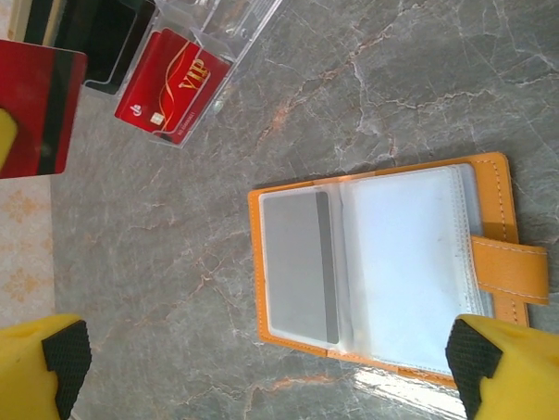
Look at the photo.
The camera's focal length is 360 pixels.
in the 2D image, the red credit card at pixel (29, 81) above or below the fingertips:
Above
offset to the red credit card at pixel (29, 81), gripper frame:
Left 13 centimetres, up 4 centimetres and forward 13 centimetres
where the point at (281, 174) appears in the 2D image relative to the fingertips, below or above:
Above
